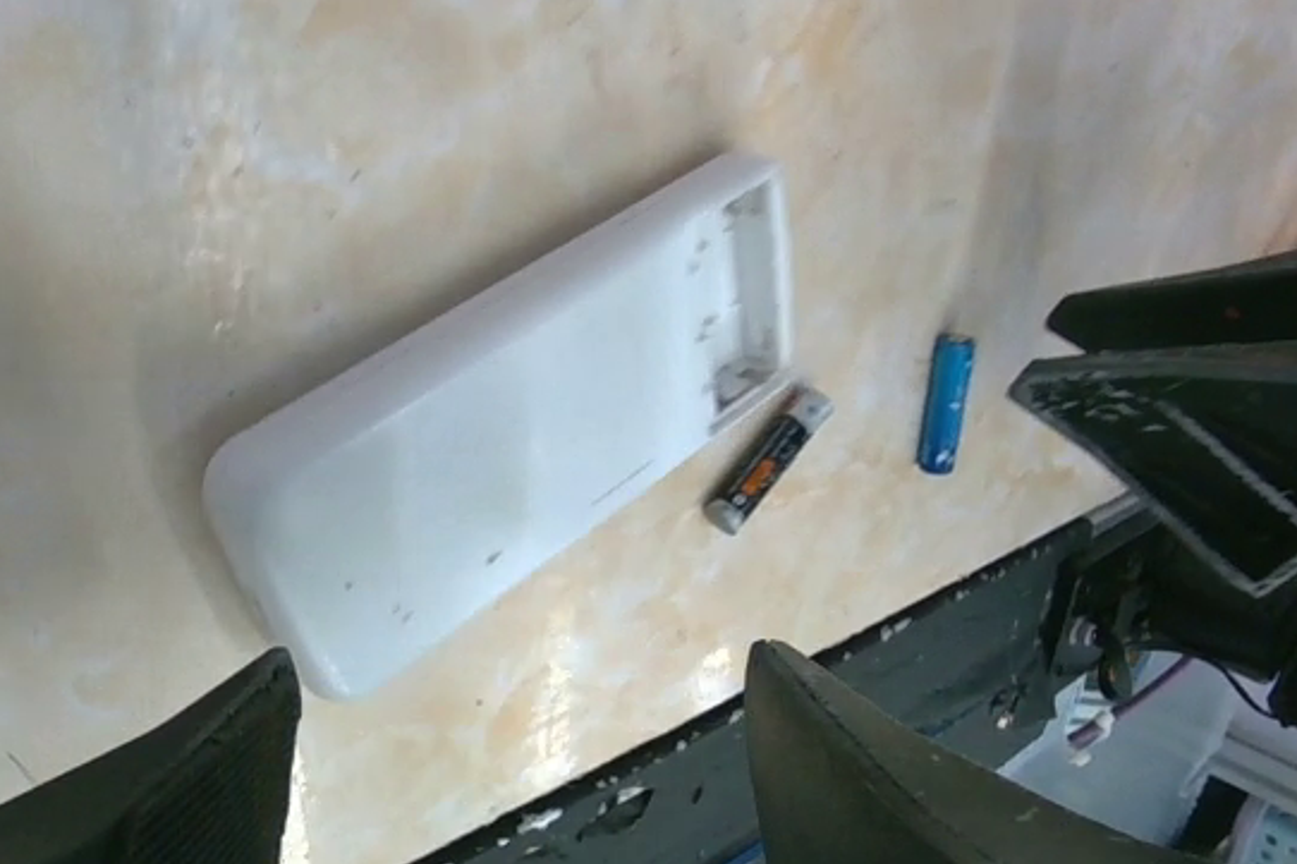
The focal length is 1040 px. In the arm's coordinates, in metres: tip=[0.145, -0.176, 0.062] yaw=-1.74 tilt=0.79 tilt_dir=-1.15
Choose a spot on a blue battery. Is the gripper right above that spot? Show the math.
Blue battery: pixel (953, 343)
Spot straight below the gripper: (379, 566)
Offset right in the picture: about 0.199 m
Offset up in the picture: about 0.001 m
Picture right, in the arm's axes = (cos(yaw), sin(yaw)) = (cos(-1.74), sin(-1.74)) = (-0.168, -0.986)
Picture up, in the arm's axes = (-sin(yaw), cos(yaw)) = (0.986, -0.168)
Move = offset right * picture right + offset up * picture up = 0.199 * (-0.168, -0.986) + 0.001 * (0.986, -0.168) = (-0.032, -0.196) m
Goal = tip + move = (0.145, -0.176) + (-0.032, -0.196) = (0.113, -0.372) m
Length of the move = sqrt((-0.032)^2 + (-0.196)^2) = 0.199 m
Lined up (within 0.02 m)? 0.199 >= 0.02, so no
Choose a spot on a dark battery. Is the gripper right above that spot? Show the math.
Dark battery: pixel (726, 508)
Spot straight below the gripper: (379, 566)
Offset right in the picture: about 0.105 m
Offset up in the picture: about -0.024 m (as if seen from straight overhead; perspective puts the point's pixel above the landing spot)
Picture right, in the arm's axes = (cos(yaw), sin(yaw)) = (cos(-1.74), sin(-1.74)) = (-0.168, -0.986)
Picture up, in the arm's axes = (-sin(yaw), cos(yaw)) = (0.986, -0.168)
Move = offset right * picture right + offset up * picture up = 0.105 * (-0.168, -0.986) + (-0.024) * (0.986, -0.168) = (-0.041, -0.099) m
Goal = tip + move = (0.145, -0.176) + (-0.041, -0.099) = (0.104, -0.275) m
Length of the move = sqrt((-0.041)^2 + (-0.099)^2) = 0.107 m
Lined up (within 0.02 m)? 0.107 >= 0.02, so no
